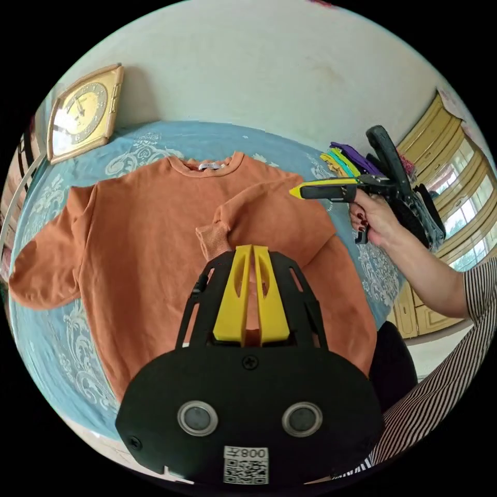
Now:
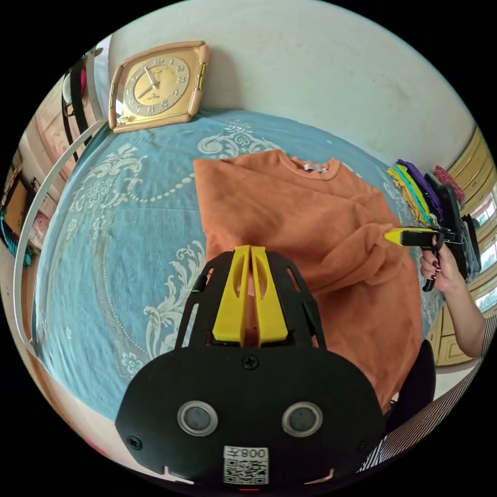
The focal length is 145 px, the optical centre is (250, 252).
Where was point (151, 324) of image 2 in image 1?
[68, 329]
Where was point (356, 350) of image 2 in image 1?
hidden
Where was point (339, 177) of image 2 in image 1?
[242, 170]
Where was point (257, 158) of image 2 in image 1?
[147, 170]
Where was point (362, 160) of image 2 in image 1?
[285, 149]
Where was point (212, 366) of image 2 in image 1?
on the gripper
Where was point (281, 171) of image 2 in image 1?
[171, 177]
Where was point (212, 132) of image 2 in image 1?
[121, 151]
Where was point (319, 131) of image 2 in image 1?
[237, 128]
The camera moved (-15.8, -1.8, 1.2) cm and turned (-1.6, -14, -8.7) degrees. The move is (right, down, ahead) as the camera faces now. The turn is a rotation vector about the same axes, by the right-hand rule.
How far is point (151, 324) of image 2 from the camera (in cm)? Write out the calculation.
In image 1: (68, 329)
Lens distortion: too large to triangulate
Depth by eye: about 15.9 cm
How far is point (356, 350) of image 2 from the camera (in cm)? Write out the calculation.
In image 1: hidden, so can't triangulate
Depth by eye: about 18.1 cm
